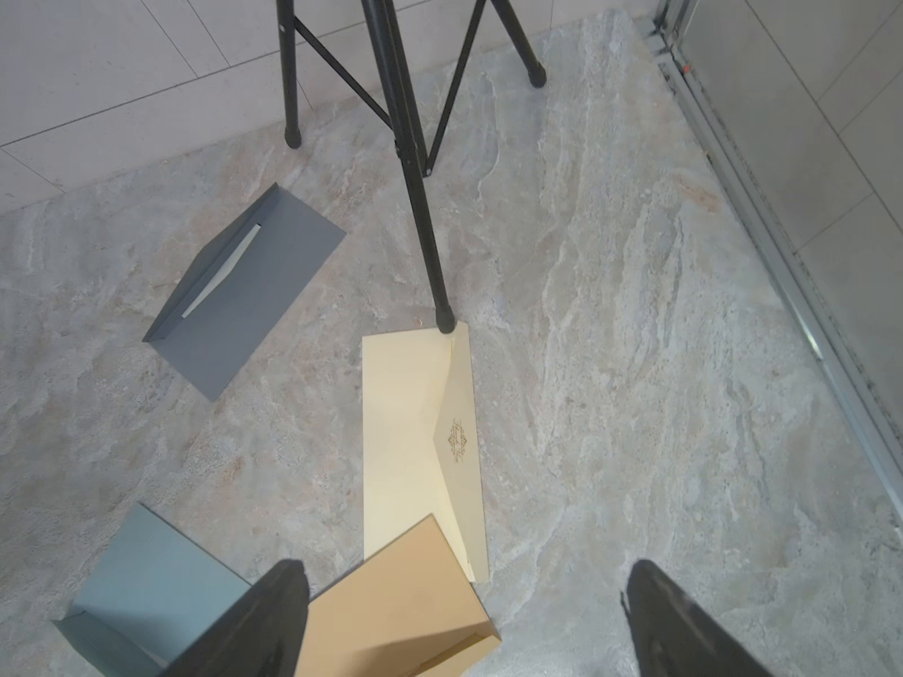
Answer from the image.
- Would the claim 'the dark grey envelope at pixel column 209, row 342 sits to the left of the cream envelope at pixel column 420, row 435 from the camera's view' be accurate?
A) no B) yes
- B) yes
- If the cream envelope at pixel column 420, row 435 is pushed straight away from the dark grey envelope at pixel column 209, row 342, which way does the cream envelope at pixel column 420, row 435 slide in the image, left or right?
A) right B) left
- A) right
